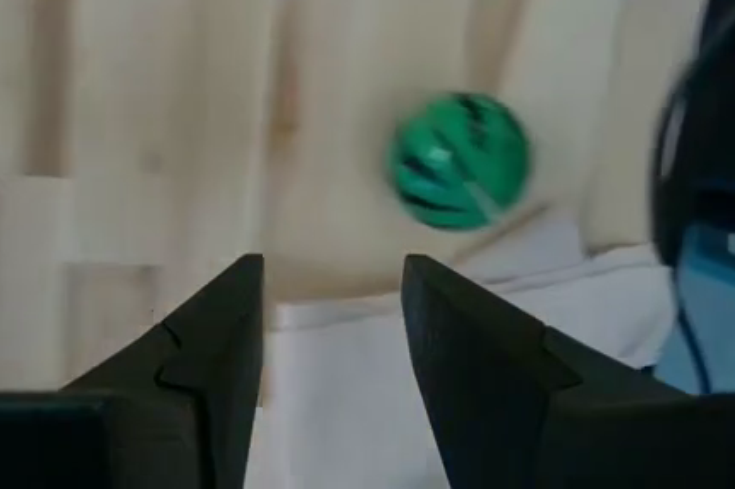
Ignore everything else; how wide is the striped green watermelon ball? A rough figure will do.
0.06 meters

